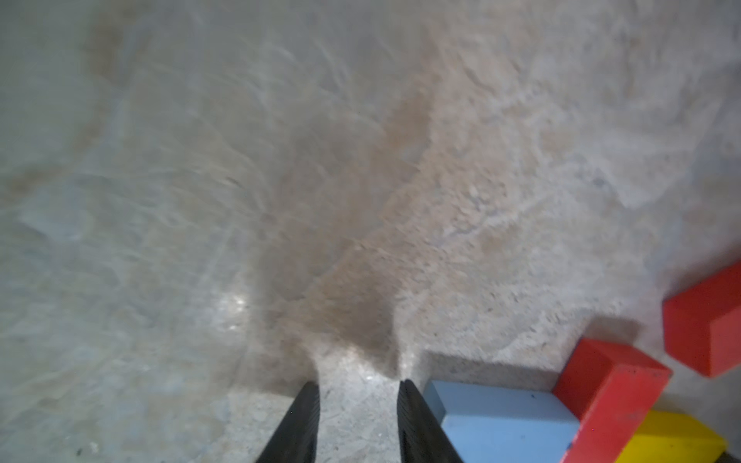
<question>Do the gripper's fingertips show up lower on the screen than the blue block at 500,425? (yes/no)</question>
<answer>No</answer>
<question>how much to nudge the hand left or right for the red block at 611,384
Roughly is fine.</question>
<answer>Right by 4 inches</answer>
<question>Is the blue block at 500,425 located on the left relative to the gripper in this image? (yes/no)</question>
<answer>No</answer>
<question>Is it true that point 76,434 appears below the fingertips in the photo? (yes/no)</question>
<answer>Yes</answer>
